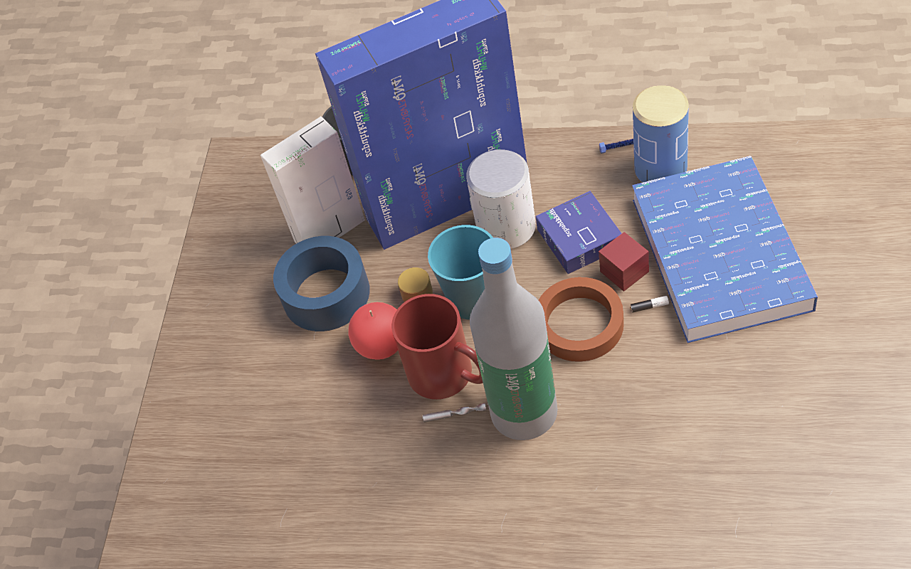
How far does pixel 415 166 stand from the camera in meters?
1.479

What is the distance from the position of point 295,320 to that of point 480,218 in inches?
10.05

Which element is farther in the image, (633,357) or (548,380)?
(633,357)

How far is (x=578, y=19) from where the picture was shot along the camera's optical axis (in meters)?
2.848

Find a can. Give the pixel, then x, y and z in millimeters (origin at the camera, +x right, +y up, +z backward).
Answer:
[660,132], at (242, 180, -1477)

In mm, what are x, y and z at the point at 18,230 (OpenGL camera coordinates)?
(-947, 117, -2704)

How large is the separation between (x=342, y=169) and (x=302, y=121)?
1305mm

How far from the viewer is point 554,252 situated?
1.521 m

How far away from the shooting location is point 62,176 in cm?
278.2

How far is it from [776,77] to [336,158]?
1.464 m

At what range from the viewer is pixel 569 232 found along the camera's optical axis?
150.8 cm

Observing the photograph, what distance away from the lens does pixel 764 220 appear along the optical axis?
1.477m

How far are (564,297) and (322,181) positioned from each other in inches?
12.70

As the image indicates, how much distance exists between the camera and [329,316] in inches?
58.46

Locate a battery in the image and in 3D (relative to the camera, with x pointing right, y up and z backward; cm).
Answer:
[649,304], at (22.6, -2.3, -145.5)

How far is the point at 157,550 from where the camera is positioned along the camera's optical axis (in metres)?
1.367

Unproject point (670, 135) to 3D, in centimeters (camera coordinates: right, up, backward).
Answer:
(25.6, 17.7, -148.2)

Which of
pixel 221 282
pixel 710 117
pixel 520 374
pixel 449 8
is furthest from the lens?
pixel 710 117

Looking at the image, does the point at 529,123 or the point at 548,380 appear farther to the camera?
the point at 529,123
